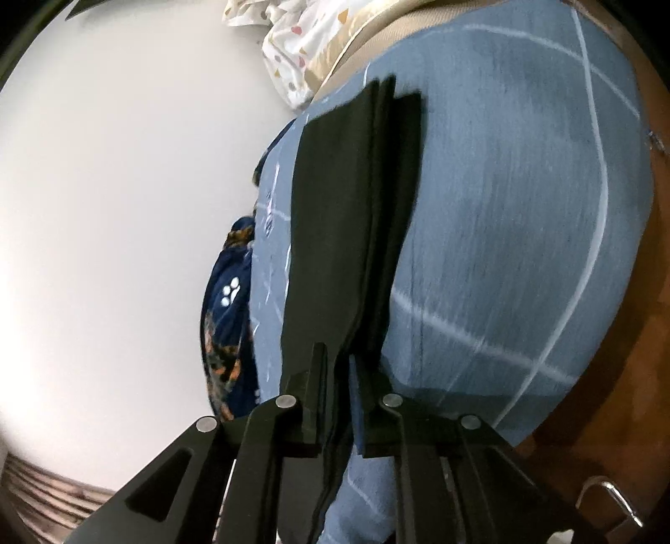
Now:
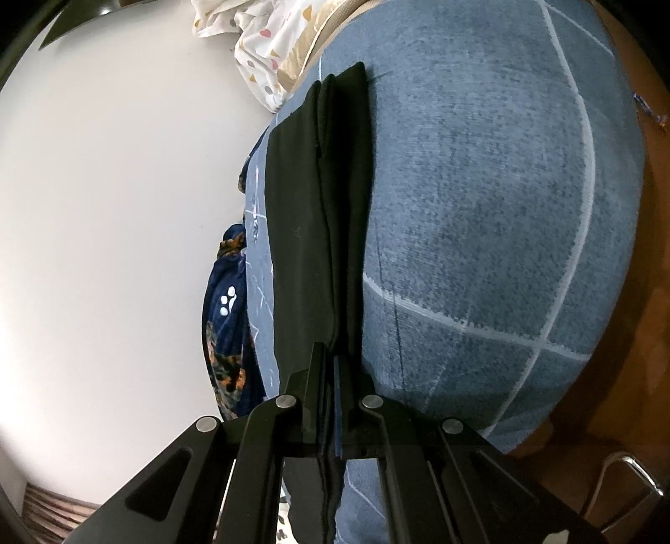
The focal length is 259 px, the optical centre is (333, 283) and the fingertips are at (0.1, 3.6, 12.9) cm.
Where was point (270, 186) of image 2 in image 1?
[300, 180]
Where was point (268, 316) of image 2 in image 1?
[273, 310]
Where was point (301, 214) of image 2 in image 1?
[334, 213]
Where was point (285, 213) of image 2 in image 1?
[315, 209]
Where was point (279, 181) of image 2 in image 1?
[312, 175]
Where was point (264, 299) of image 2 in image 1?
[270, 294]
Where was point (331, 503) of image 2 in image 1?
[326, 500]
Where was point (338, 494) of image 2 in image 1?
[334, 492]
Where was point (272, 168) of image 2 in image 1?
[304, 161]
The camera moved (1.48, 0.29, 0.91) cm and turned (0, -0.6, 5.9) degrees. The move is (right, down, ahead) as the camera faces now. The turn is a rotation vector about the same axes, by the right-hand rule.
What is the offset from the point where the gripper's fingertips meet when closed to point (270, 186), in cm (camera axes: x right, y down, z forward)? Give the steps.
Match in image 1: (300, 180)
Lens distortion: too large to triangulate
Depth ≈ 17.4 cm
Right of the camera ≈ -4.6 cm
Down from the camera ≈ -7.0 cm
Offset = (right, down, depth) - fingertips = (-4.6, -7.0, 17.4) - (0.1, 3.6, 12.9) = (-4.7, -10.6, 4.5) cm
Is that point where the fingertips would close? no
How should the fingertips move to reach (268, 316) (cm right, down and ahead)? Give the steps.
Match in image 1: (273, 310)
Lens distortion: too large to triangulate
Depth ≈ 35.1 cm
Right of the camera ≈ -9.1 cm
Down from the camera ≈ 4.6 cm
Offset = (right, down, depth) - fingertips = (-9.1, 4.6, 35.1) - (0.1, 3.6, 12.9) = (-9.2, 1.0, 22.2) cm
Is that point where the fingertips would close? no
